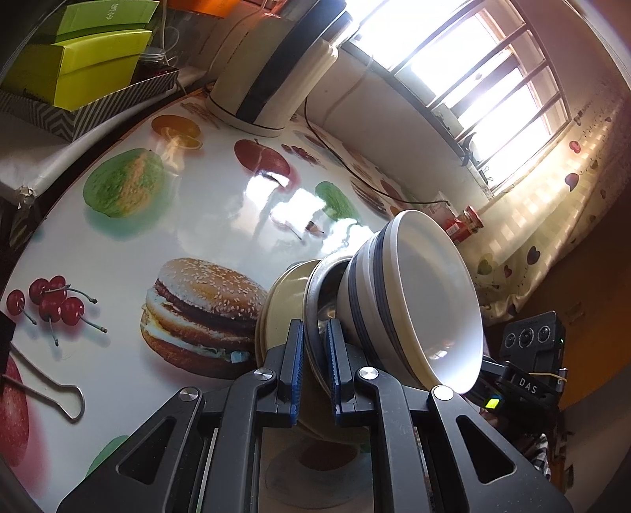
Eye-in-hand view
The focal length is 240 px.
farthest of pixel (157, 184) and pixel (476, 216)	pixel (476, 216)
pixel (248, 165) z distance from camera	0.264 m
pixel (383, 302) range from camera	0.091 m
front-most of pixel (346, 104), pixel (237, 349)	pixel (237, 349)
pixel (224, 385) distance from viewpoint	0.131 m
